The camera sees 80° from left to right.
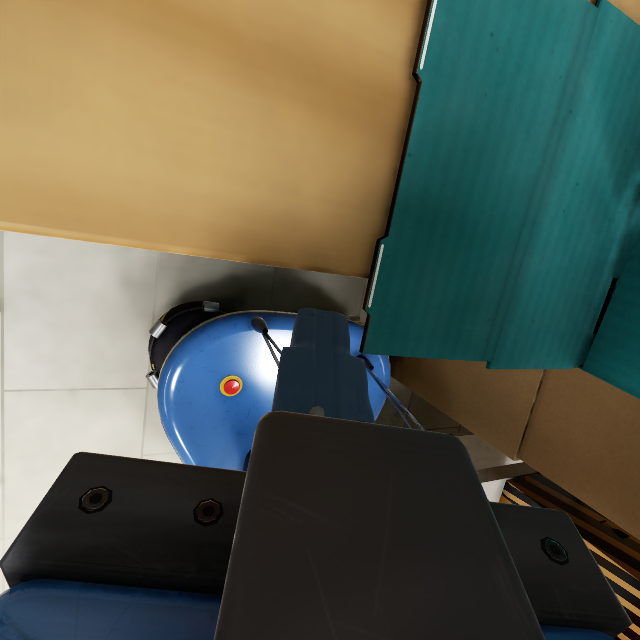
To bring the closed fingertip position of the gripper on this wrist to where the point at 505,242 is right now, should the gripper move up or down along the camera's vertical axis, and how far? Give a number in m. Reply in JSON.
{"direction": "up", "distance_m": 0.043}

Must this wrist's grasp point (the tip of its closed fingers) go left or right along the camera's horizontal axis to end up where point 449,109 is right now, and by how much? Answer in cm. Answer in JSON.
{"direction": "right", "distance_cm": 5.0}

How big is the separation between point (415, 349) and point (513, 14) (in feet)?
0.438

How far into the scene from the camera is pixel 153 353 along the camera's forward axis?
827mm

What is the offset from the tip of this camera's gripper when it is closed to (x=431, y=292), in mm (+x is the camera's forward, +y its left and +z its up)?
(7, -49, 20)

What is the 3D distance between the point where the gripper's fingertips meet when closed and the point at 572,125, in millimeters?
149

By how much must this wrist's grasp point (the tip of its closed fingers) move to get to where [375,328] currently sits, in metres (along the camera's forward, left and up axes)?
(0.000, -0.024, 0.004)

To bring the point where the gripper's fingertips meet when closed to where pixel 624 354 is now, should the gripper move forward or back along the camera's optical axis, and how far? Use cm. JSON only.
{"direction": "forward", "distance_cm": 5.1}

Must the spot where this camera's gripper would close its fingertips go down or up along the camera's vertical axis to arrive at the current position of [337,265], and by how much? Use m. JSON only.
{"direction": "up", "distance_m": 0.028}

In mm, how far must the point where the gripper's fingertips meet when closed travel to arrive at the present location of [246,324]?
646

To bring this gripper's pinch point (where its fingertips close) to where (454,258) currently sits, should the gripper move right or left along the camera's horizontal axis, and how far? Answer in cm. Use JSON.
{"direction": "right", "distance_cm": 5.9}

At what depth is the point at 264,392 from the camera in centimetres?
84.5

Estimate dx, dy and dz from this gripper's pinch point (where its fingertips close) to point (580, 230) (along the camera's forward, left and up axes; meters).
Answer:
(0.037, -0.134, 0.053)

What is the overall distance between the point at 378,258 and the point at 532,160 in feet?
0.282

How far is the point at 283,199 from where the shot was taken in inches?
5.12

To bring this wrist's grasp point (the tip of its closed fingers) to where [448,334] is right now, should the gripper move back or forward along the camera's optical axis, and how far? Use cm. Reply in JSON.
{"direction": "forward", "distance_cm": 1.9}

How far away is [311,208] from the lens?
5.32 inches

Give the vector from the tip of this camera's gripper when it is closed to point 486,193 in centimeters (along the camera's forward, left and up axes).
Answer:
(0.4, -7.2, 6.1)

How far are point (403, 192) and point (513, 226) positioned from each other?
6.4 cm

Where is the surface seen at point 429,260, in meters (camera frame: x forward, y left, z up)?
(0.160, -0.046, 0.025)
